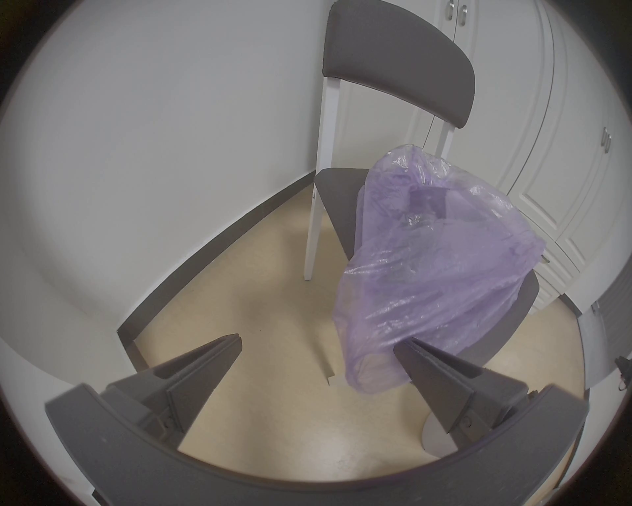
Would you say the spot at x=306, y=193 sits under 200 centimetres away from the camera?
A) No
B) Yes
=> B
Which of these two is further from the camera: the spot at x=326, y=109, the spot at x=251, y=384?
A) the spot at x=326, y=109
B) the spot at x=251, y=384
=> B
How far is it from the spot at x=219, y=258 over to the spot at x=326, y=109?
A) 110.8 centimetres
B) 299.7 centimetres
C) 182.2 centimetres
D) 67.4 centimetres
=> D
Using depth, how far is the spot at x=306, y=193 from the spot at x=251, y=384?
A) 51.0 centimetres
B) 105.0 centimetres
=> B
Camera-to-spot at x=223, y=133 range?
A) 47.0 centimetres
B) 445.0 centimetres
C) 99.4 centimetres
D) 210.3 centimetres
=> A
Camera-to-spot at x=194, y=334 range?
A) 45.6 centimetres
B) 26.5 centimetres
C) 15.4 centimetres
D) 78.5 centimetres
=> A
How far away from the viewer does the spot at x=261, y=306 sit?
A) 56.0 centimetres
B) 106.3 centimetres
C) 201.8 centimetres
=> A
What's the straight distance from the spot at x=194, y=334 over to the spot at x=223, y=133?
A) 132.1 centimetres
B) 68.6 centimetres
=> B
